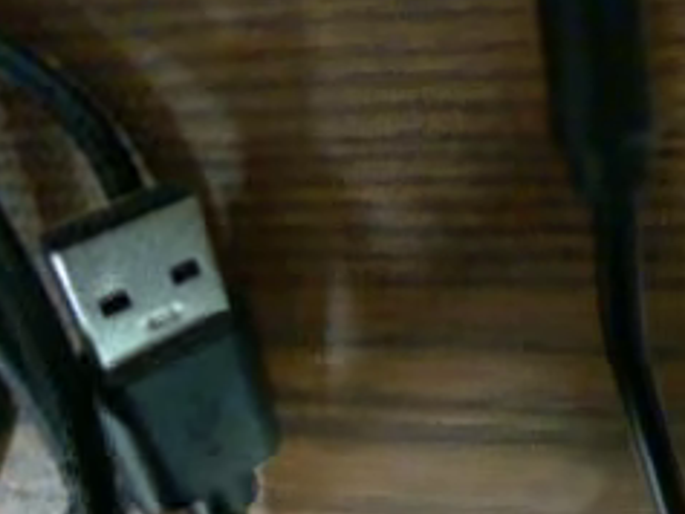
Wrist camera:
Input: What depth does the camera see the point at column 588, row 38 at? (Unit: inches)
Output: around 2.8 in
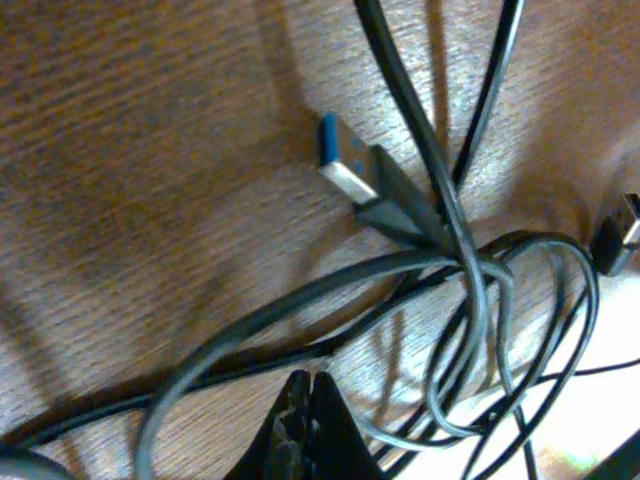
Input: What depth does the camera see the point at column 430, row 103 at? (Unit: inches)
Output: around 3.6 in
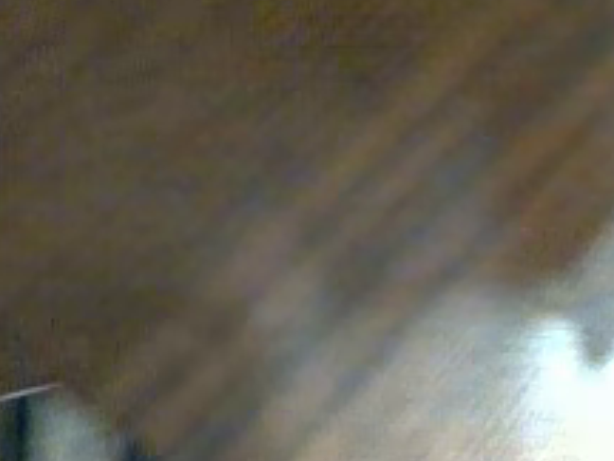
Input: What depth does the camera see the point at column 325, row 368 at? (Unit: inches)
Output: around 4.8 in
